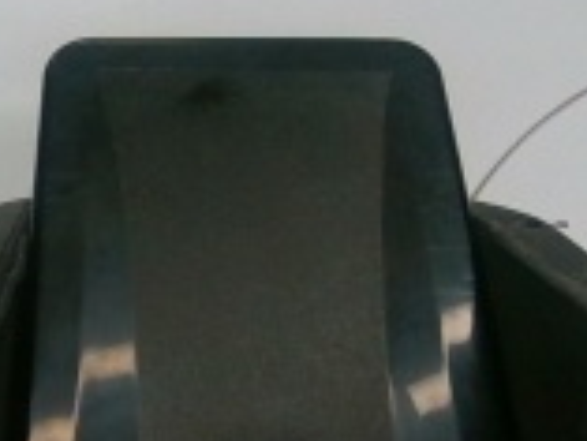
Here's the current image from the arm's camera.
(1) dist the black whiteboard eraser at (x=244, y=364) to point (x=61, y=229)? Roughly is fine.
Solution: 2 cm or so.
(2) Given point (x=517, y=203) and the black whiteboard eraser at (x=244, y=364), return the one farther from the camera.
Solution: Point (x=517, y=203), it's more distant.
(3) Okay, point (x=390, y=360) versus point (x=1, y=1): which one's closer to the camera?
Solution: point (x=390, y=360)
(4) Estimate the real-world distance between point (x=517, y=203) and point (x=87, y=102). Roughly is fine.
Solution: 9 cm or so.
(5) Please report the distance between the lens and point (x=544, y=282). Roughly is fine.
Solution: That's 8 cm.
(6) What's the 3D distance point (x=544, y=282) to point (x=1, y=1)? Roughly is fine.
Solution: Close to 12 cm.
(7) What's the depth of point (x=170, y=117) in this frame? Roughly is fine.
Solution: Around 9 cm.
